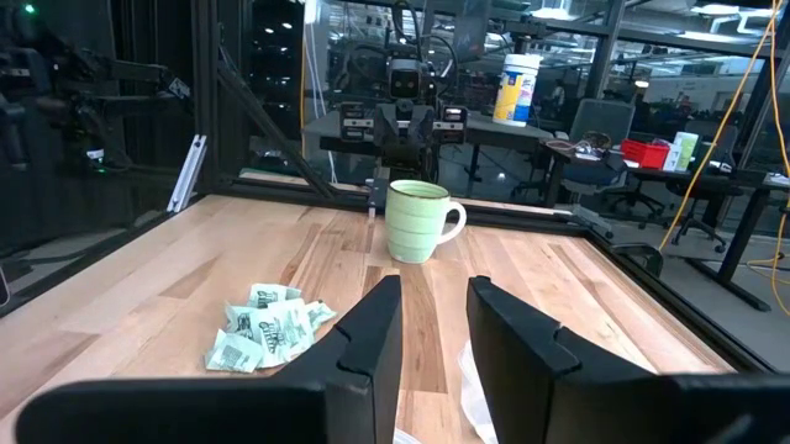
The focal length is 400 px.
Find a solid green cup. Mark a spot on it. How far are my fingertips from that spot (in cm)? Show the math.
Where the fingertips would meet: pixel (441, 291), depth ~ 10.9 cm
Solid green cup: pixel (421, 205), depth ~ 53.3 cm
Forward = object depth - fingertip depth = 53.3 - 10.9 = 42.4 cm
Right of the fingertips ~ 1.4 cm
Down from the fingertips ~ -4.4 cm
Distance = sqrt(forward**2 + right**2 + down**2) = sqrt(42.4**2 + 1.4**2 + (-4.4)**2) = 42.7 cm
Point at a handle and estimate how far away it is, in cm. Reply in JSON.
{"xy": [457, 205], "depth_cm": 59.5}
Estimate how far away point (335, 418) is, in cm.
3.7
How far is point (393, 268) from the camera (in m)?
0.55
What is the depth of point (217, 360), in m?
0.34
